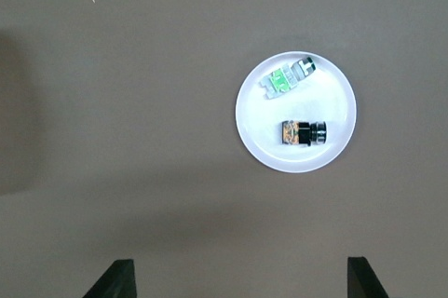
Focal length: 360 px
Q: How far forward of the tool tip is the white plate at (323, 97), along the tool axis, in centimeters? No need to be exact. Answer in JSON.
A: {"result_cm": 41}
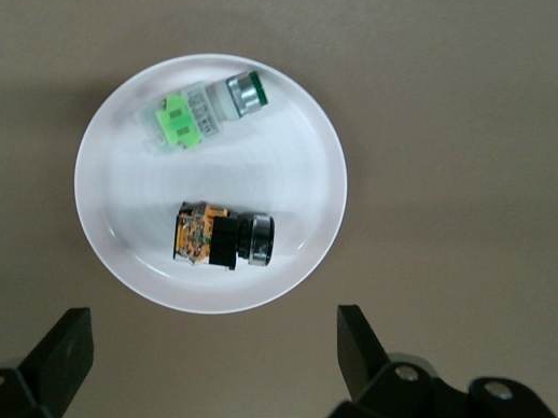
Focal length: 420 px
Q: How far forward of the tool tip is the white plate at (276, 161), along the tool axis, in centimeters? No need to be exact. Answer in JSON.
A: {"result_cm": 14}
